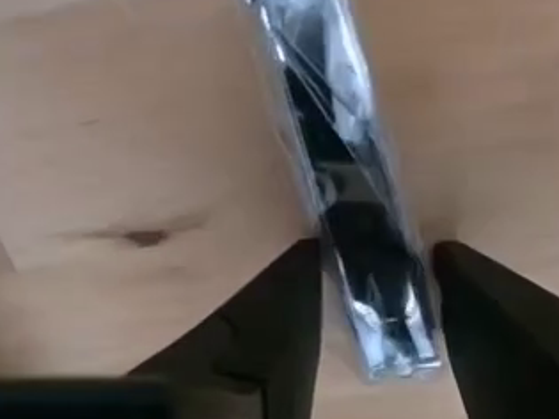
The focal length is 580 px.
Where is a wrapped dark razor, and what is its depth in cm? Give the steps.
Position in the image: (336, 183)
Opposite edges: (301, 167), (384, 143)
Size in pixels = sqrt((384 - 301)^2 + (167 - 143)^2) = 86 px
True size ≈ 1.5 cm
Distance from the camera = focal length * true size / size in pixels = 580 * 1.5 / 86 = 10.1 cm
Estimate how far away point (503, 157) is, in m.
0.105
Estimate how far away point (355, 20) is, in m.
0.092
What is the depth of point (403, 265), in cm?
10.4
